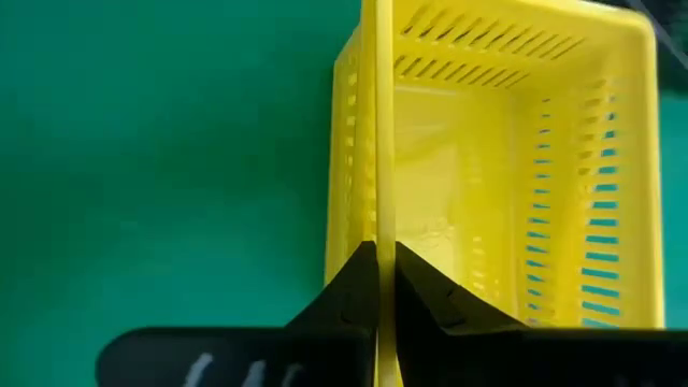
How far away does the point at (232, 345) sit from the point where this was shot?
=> Around 3.4 cm.
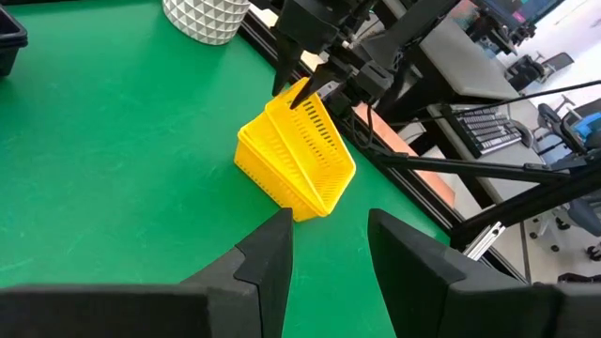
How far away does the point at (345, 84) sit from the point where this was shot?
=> Around 58.8 cm.
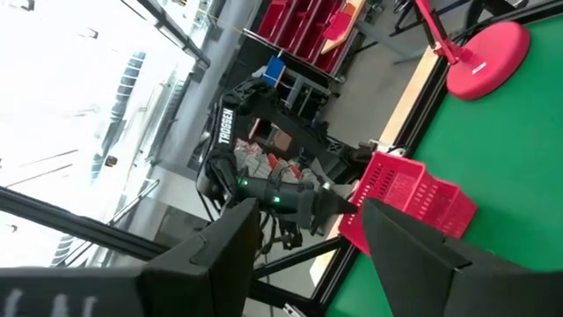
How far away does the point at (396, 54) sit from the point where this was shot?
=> Around 289.2 cm.
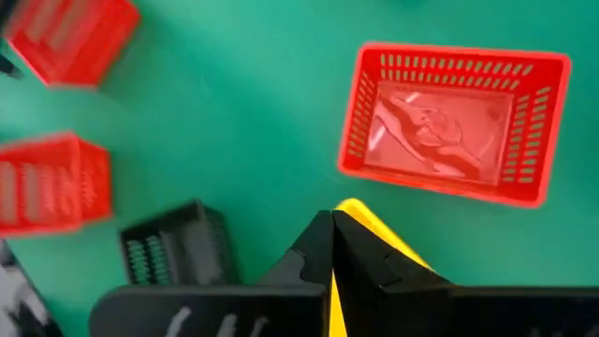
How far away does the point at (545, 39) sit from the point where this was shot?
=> Around 25.4 cm.
